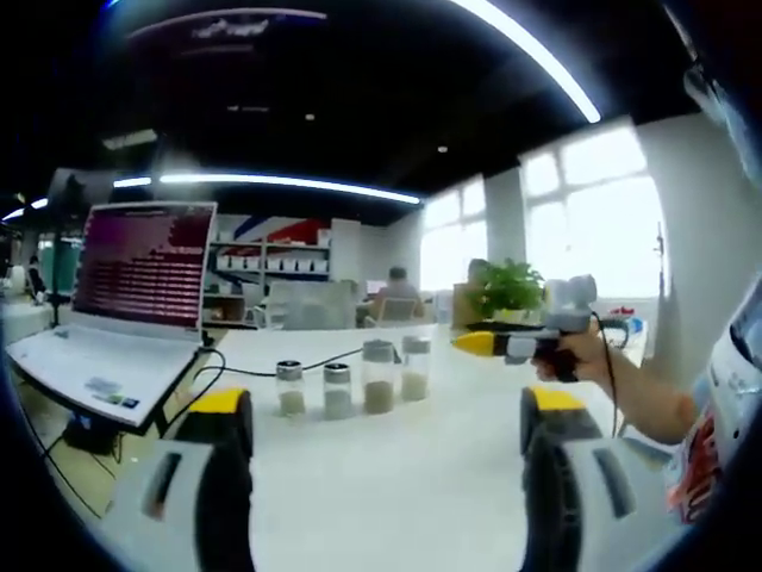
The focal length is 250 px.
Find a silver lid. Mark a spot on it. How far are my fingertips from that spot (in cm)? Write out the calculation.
Where the fingertips would meet: at (383, 378), depth ≈ 12.4 cm
Silver lid: at (376, 350), depth ≈ 40.2 cm
Forward = object depth − fingertip depth = 40.2 − 12.4 = 27.8 cm
Right of the fingertips ≈ -1.6 cm
Down from the fingertips ≈ 6.2 cm
Distance = √(forward² + right² + down²) = √(27.8² + (-1.6)² + 6.2²) = 28.5 cm
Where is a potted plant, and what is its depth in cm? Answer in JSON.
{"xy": [508, 294], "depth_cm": 104.2}
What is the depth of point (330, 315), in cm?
167.6
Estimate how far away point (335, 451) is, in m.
0.274
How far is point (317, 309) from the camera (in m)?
1.671
